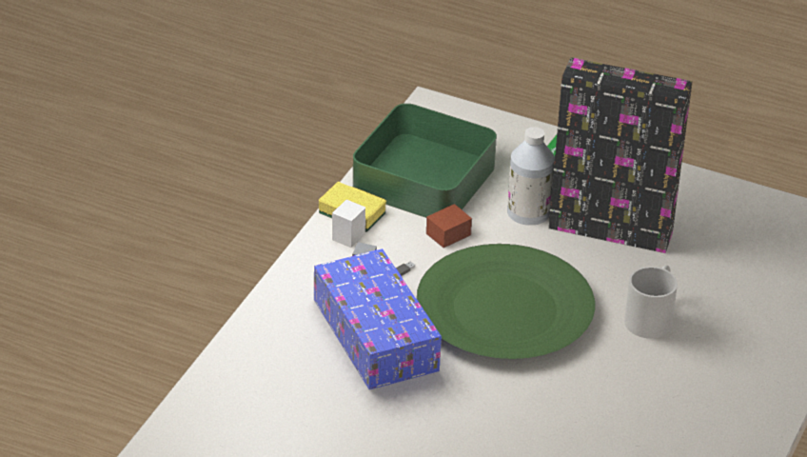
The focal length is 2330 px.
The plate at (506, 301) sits 3.50 metres from the camera.
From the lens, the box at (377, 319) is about 3.36 metres away.
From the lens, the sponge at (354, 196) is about 3.65 metres away.
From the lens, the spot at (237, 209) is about 4.87 metres away.
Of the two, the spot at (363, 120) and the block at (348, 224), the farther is the spot at (363, 120).
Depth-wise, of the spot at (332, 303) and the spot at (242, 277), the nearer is the spot at (332, 303).
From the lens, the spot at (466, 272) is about 3.54 metres away.
